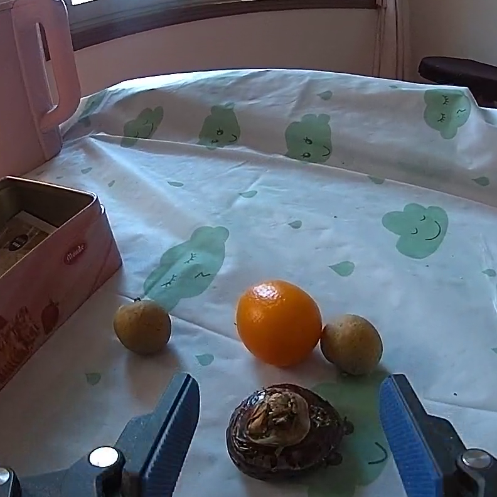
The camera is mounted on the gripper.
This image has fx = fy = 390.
How wide is the smaller orange fruit near (x=277, y=315), so I know how far to open the claw?
(a) 0.8 in
(b) 0.4 in
(c) 1.5 in
(d) 2.9 in
c
How much distance separates the camera from the smaller orange fruit near (x=277, y=315)?
(a) 6.2 in
(b) 13.6 in
a
